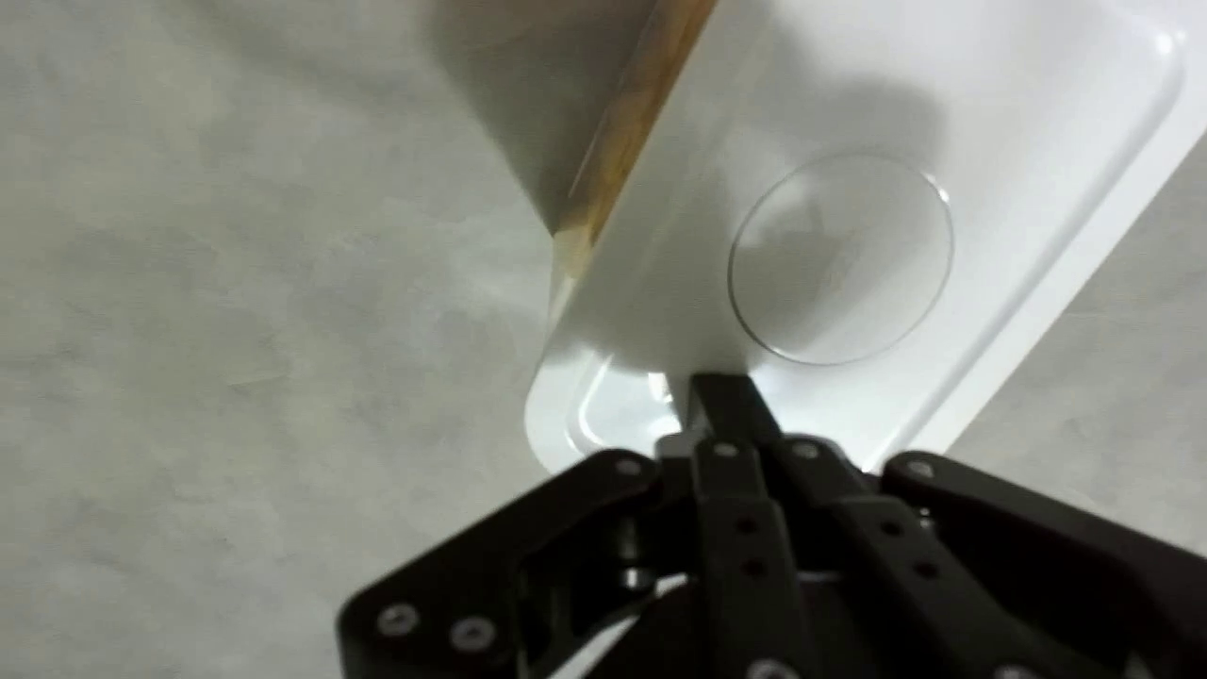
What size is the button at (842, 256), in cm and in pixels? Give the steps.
Physical span ≈ 5.0 cm
Edge pixels: (772, 351), (908, 169)
Apparent span = √((908 − 772)² + (351 − 169)²) = 227 px
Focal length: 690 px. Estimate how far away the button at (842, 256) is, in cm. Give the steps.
Depth = focal length × physical span ÷ apparent span = 690 × 5.0 ÷ 227 = 15.2 cm
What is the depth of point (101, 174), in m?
0.298
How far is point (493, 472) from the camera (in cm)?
37.6
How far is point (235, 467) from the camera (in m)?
0.367
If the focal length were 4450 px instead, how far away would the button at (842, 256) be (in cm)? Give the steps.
Depth = focal length × physical span ÷ apparent span = 4450 × 5.0 ÷ 227 = 98.0 cm
